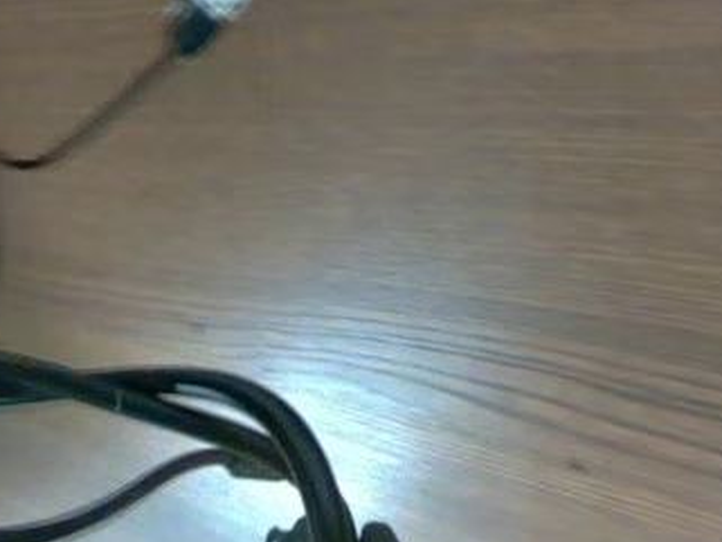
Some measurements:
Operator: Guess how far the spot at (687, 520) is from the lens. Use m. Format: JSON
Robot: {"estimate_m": 0.252}
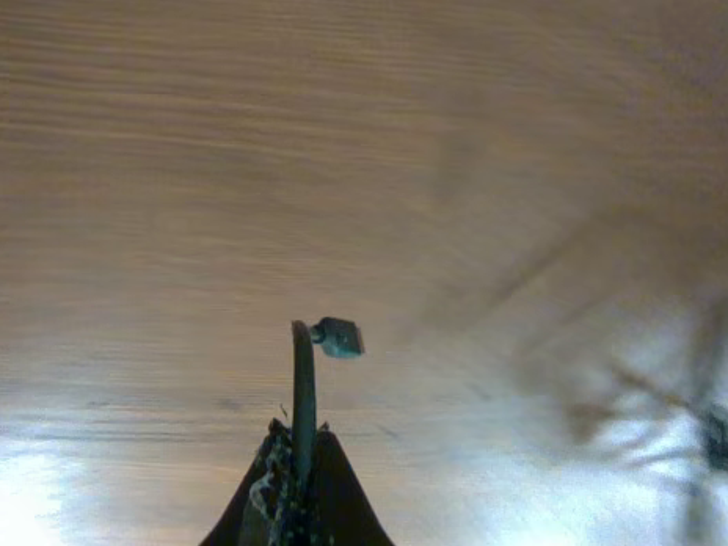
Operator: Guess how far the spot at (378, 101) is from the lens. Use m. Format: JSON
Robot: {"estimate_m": 0.256}
